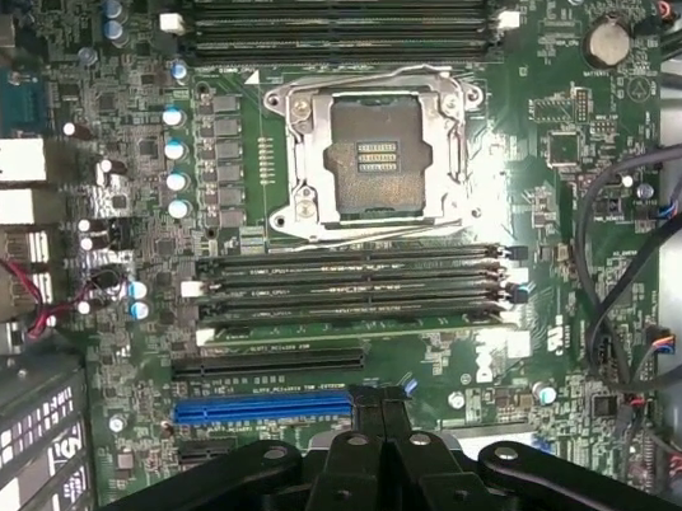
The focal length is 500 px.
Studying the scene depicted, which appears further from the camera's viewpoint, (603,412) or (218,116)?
(603,412)

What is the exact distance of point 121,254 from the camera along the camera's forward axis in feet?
0.78

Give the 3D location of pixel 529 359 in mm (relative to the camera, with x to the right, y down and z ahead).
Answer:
(96, 53, 249)

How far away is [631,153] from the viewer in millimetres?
244

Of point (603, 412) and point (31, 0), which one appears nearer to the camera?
point (31, 0)

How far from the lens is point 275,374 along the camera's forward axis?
24.4cm

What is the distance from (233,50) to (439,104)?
0.10 meters

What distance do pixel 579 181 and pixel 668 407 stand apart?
0.448ft

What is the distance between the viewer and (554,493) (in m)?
0.09

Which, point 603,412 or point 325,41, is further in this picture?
point 603,412

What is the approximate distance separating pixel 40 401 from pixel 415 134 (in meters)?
0.20

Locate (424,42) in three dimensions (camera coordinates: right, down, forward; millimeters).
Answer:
(39, -99, 232)

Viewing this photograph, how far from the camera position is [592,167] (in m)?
0.24

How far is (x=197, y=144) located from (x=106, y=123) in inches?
1.66

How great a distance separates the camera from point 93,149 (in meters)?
0.23

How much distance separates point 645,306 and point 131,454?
267 mm

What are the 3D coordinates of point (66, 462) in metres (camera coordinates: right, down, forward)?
(-0.120, 0.091, 0.222)

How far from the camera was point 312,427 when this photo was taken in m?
0.25

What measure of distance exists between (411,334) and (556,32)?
16.3cm

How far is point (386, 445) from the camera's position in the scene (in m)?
0.11

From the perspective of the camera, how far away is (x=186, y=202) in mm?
231
